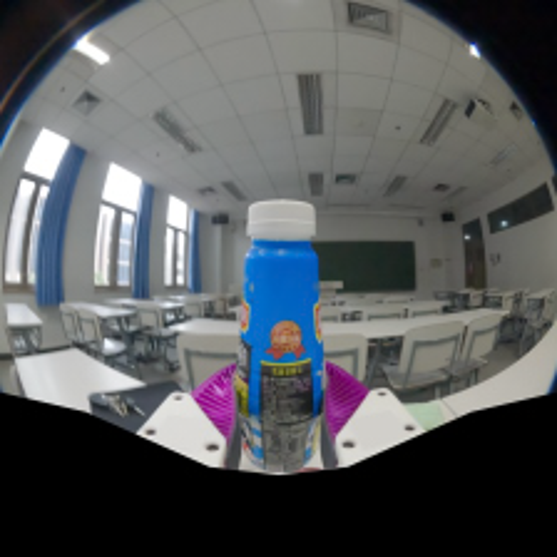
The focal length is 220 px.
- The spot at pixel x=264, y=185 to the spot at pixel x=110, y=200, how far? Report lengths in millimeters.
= 2877
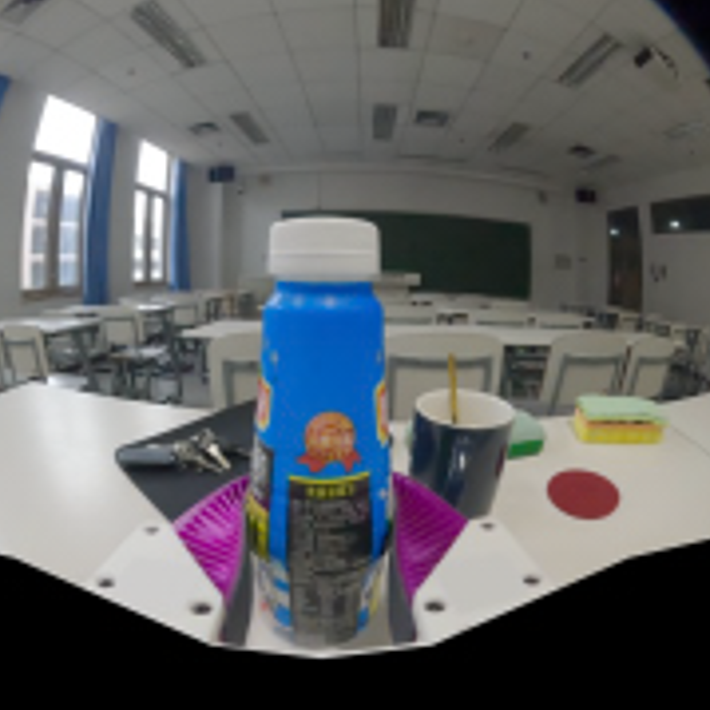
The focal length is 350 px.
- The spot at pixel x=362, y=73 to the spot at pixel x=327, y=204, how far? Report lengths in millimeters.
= 2824
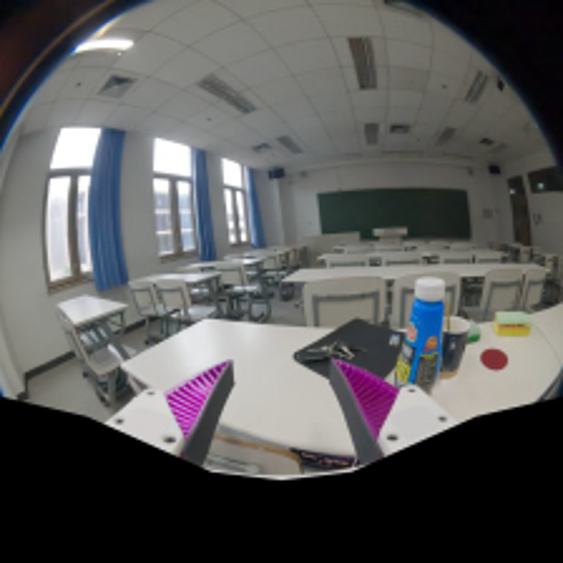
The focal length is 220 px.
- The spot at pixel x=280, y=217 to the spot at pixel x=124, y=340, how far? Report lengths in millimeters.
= 4529
